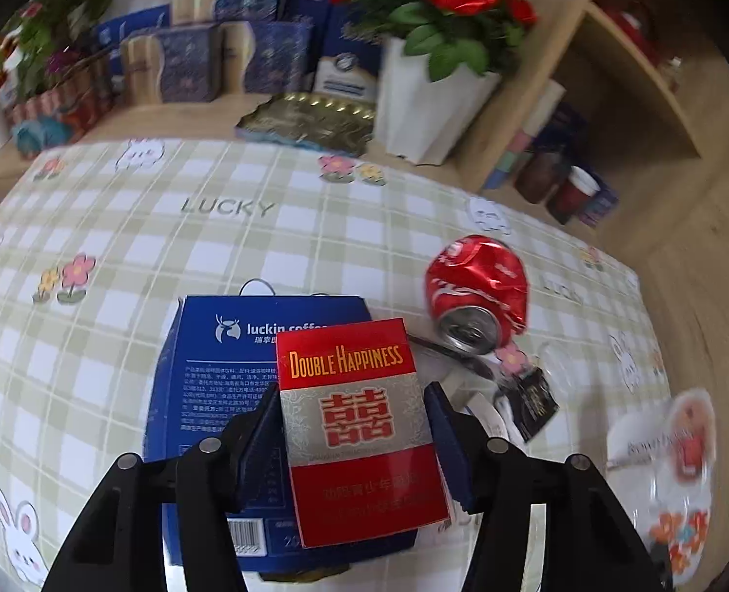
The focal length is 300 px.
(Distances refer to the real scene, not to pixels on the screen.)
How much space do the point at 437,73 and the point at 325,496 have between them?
34.3cm

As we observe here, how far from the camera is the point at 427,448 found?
0.103 metres

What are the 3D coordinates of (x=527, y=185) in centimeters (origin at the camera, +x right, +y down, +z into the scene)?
(31.1, -21.3, 48.6)

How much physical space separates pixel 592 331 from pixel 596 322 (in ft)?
0.094

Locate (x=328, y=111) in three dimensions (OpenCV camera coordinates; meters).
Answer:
(-0.062, -0.344, 0.480)

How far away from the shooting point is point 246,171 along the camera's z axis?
292mm

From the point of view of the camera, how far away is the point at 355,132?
0.451 metres

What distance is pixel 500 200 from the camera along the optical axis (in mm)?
457

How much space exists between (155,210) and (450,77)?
365mm

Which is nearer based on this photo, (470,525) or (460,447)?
(460,447)

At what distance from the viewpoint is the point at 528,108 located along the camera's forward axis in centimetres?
29.7

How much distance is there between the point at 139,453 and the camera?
0.132 metres

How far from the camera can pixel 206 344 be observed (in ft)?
0.472

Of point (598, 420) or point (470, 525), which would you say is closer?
point (470, 525)

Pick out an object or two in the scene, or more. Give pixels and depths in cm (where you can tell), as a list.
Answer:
- blue luckin coffee box [208,375]: 13.4 cm
- small black wrapper [530,406]: 21.1 cm
- crushed red cola can [477,293]: 21.0 cm
- clear printed package [671,464]

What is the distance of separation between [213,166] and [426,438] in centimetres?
33.1

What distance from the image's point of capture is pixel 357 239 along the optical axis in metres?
0.275

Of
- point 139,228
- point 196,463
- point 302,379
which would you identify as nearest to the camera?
point 196,463
